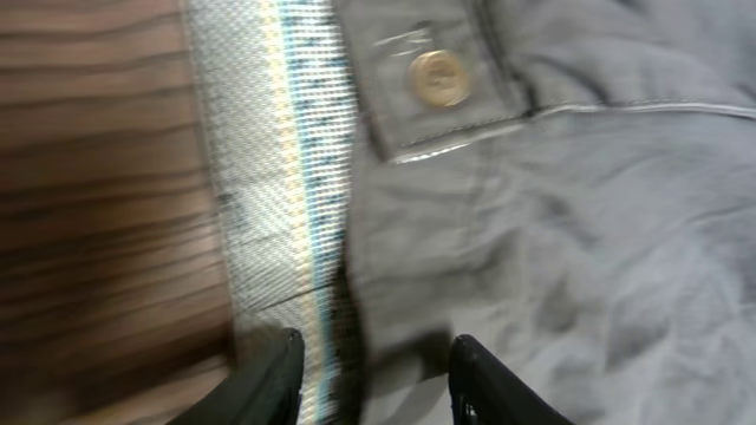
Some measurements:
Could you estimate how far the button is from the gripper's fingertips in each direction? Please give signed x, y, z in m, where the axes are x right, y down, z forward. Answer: 0.020, -0.076, 0.024
